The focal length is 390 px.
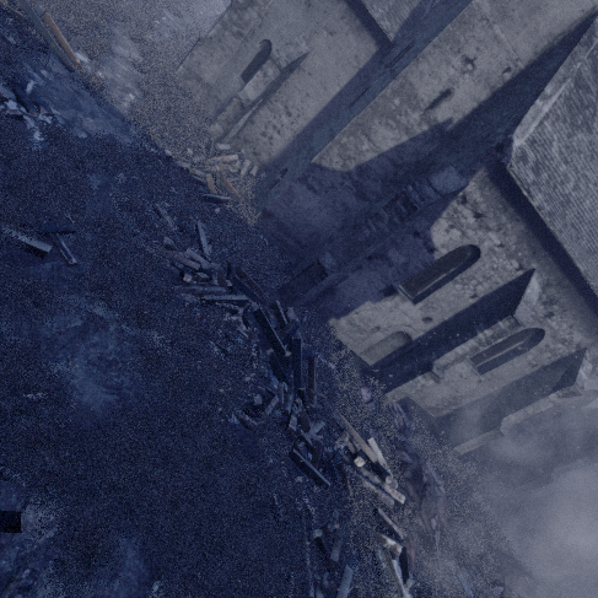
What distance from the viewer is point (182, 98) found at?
14881 millimetres

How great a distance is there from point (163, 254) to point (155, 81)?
9297 millimetres

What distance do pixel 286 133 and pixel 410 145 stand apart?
587cm

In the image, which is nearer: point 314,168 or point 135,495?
point 135,495

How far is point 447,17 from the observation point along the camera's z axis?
1114 centimetres

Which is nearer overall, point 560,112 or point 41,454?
point 41,454

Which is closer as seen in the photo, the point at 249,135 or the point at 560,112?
the point at 560,112

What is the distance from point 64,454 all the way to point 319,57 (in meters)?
15.1

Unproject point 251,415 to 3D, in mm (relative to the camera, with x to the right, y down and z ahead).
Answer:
(-1062, 2529, 8509)

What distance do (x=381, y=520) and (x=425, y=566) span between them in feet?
6.27

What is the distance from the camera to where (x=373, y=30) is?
1411cm

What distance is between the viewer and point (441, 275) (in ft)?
42.3

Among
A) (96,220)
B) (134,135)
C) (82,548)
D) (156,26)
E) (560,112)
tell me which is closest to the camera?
(82,548)

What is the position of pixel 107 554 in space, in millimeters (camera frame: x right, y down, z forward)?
(-2407, 3192, 4824)

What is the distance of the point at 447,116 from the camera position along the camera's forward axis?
1199cm

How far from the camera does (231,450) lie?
7.44m

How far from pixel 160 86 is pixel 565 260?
49.2 ft

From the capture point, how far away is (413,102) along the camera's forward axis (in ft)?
38.6

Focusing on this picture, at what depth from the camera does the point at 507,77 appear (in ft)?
37.5

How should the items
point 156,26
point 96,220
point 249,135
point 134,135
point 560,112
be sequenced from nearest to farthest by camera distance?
point 96,220 → point 560,112 → point 134,135 → point 249,135 → point 156,26

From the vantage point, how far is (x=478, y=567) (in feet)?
38.0

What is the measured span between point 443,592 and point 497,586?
3.17 meters

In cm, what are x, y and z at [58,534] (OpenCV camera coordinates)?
(-303, 296, 481)
